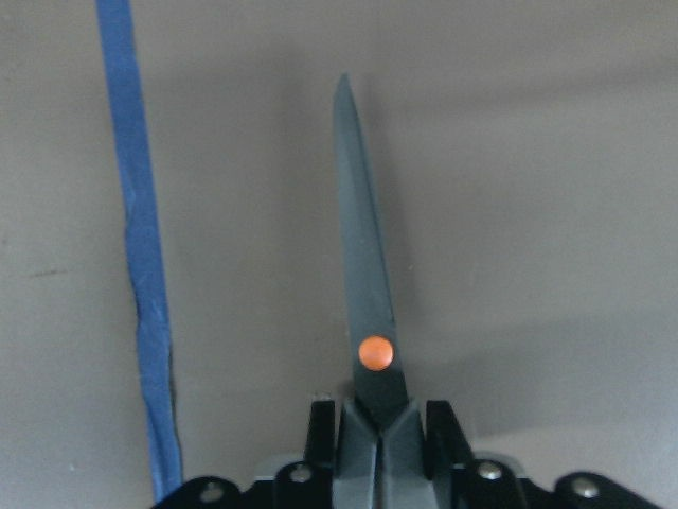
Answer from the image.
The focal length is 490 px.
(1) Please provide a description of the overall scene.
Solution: A gripper with black and grey jaws enters from the bottom of the image and holds what appears to be a closed pair of scissors, with its dark blades pointing upward and a round orange pivot visible. A strip of blue tape runs along the left side of a plain greyish-beige surface.
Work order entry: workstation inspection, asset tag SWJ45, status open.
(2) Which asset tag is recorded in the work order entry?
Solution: SWJ45
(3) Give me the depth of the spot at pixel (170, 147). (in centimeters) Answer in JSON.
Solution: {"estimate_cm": 14.9}
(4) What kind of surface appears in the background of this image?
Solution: The background is a plain, flat, greyish-beige surface with a few faint marks and soft shadows.
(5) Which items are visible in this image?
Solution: Scissors, blue tape and gripper jaws.
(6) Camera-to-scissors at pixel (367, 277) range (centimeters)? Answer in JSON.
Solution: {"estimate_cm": 14.5}
